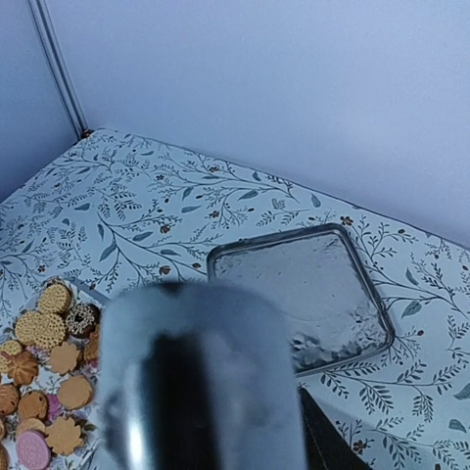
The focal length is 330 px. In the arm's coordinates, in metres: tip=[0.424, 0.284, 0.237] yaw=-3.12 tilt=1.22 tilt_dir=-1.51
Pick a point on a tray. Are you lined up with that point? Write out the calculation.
Tray: pixel (308, 269)
Spot straight below the gripper: (263, 463)
Gap right in the image ≈ 0.068 m
Gap up in the image ≈ 0.215 m
Image right, in the arm's axes = (cos(yaw), sin(yaw)) = (cos(-3.12), sin(-3.12)) = (-1.000, -0.022)
Image up, in the arm's axes = (-sin(yaw), cos(yaw)) = (0.022, -1.000)
Move = gap right * image right + gap up * image up = 0.068 * (-1.000, -0.022) + 0.215 * (0.022, -1.000) = (-0.063, -0.216) m
Goal = tip + move = (0.424, 0.284) + (-0.063, -0.216) = (0.361, 0.068) m
Length of the move = sqrt((-0.063)^2 + (-0.216)^2) = 0.225 m
Lined up (within 0.02 m)? 0.225 >= 0.02, so no
